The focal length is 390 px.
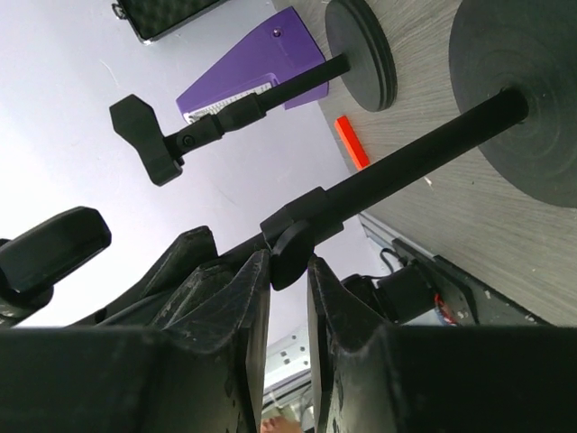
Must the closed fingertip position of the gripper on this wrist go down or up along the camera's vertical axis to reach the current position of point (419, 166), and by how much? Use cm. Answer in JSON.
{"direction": "up", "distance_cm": 3.9}

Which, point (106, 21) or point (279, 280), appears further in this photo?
point (106, 21)

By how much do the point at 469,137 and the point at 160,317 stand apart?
0.154 meters

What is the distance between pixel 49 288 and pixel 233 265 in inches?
2.74

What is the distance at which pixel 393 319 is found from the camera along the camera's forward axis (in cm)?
46.5

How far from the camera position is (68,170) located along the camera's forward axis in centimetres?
69.5

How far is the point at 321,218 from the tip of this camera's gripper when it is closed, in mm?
23

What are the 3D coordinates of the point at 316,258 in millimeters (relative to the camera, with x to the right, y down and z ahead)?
(10, 15, 136)

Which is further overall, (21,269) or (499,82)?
(499,82)

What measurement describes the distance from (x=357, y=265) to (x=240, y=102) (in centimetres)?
54.5

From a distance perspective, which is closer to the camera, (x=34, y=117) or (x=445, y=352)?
(x=445, y=352)

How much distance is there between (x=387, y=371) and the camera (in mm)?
36

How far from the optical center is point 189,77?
2.250 ft

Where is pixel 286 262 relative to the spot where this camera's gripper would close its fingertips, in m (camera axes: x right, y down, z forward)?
(-0.001, -0.001, -0.008)

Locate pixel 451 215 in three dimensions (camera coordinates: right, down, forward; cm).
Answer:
(14.8, -0.1, 35.1)

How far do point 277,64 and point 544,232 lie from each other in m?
0.375

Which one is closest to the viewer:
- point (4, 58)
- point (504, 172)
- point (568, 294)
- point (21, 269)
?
point (21, 269)

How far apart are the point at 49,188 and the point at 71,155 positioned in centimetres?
7.4

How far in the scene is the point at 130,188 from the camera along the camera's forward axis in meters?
0.716

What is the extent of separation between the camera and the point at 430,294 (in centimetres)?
46.7

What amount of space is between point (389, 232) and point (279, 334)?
0.353 m

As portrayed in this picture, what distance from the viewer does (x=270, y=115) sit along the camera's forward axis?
2.361 ft

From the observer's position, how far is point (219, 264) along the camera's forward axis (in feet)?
0.508

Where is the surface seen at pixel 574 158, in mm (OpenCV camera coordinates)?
(122, -25, 163)

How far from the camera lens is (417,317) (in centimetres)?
50.2

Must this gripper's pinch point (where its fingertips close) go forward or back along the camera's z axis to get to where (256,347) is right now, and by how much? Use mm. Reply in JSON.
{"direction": "back", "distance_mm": 48}

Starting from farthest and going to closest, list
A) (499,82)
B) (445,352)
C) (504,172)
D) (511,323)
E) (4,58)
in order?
(4,58)
(511,323)
(504,172)
(499,82)
(445,352)
